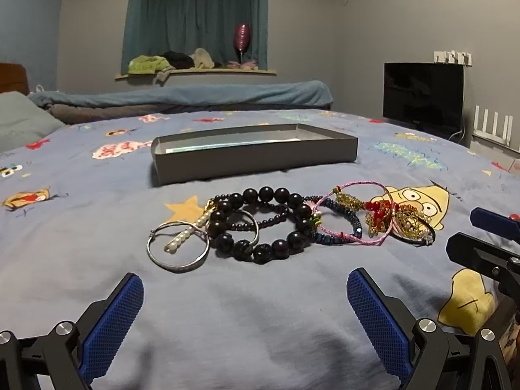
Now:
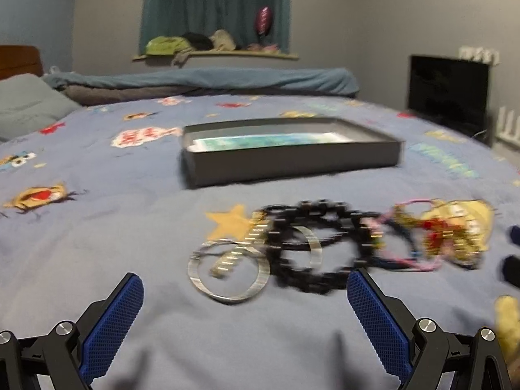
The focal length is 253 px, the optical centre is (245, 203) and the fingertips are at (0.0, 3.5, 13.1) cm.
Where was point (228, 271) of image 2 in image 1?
[179, 246]
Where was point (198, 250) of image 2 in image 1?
[155, 230]
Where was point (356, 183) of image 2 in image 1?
[307, 175]
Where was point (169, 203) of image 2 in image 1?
[136, 197]
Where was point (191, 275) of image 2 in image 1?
[149, 250]
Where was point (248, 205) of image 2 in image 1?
[201, 196]
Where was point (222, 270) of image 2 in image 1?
[174, 245]
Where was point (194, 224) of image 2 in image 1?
[154, 213]
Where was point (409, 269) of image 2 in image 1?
[349, 243]
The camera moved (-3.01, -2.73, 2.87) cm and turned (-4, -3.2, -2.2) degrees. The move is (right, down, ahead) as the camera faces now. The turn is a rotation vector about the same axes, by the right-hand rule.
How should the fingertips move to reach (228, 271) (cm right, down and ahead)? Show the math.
Match in image 1: (179, 246)
Lens distortion: small
Without the rotation = (179, 246) rotated by (4, 3.2, 2.2) degrees = (193, 225)
Shift in y = 225 - 271 = -46 px
Pixels from centre = 225 - 203 = 22 px
Depth = (focal length · move down - pixels from centre · move ahead) / shift = (253 · (-2.73) - 22 · 2.87) / (-46) = (-690.69 - 63.14) / (-46) = -753.83 / (-46) = 16.4 cm
Right of the camera = (x - centre x) · depth / focal length = (228 - 245) · 16.4 / 253 = -1.1 cm
Down from the camera = (y - centre y) · depth / focal length = (271 - 203) · 16.4 / 253 = 4.4 cm
Offset = (right, down, depth) - fingertips = (-1.1, 4.4, 16.4) - (0.0, 3.5, 13.1) = (-1.1, 0.9, 3.3) cm
Between the fingers? no
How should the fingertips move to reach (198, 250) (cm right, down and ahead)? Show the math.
Match in image 1: (155, 230)
Lens distortion: small
Without the rotation = (155, 230) rotated by (4, 3.2, 2.2) degrees = (170, 209)
Shift in y = 209 - 250 = -41 px
Pixels from centre = 209 - 203 = 6 px
Depth = (focal length · move down - pixels from centre · move ahead) / shift = (253 · (-2.73) - 6 · 2.87) / (-41) = (-690.69 - 17.22) / (-41) = -707.91 / (-41) = 17.3 cm
Right of the camera = (x - centre x) · depth / focal length = (198 - 245) · 17.3 / 253 = -3.2 cm
Down from the camera = (y - centre y) · depth / focal length = (250 - 203) · 17.3 / 253 = 3.2 cm
Offset = (right, down, depth) - fingertips = (-3.2, 3.2, 17.3) - (0.0, 3.5, 13.1) = (-3.2, -0.3, 4.2) cm
Between the fingers? no
